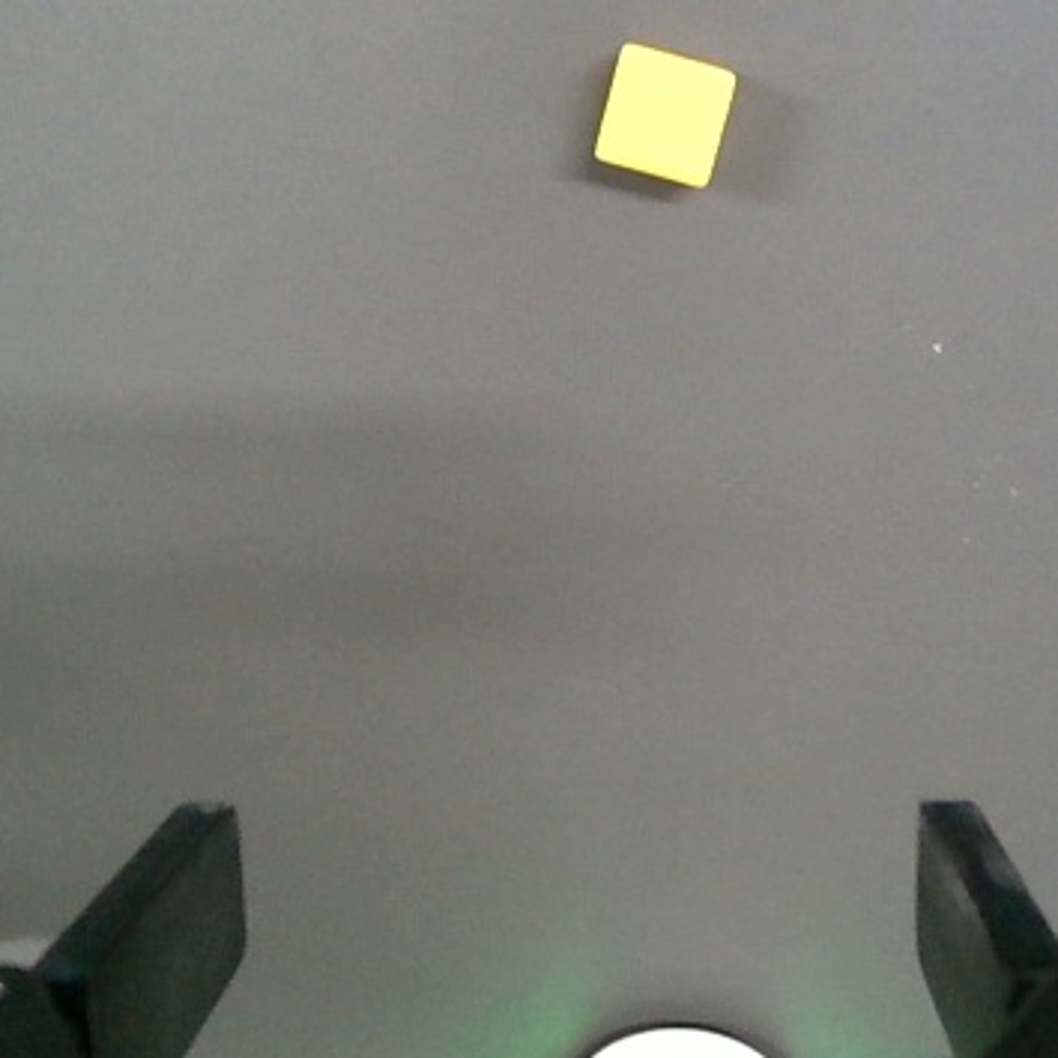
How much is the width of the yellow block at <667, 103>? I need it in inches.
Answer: ~2.0 in
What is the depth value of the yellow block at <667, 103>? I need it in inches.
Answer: ~19.0 in
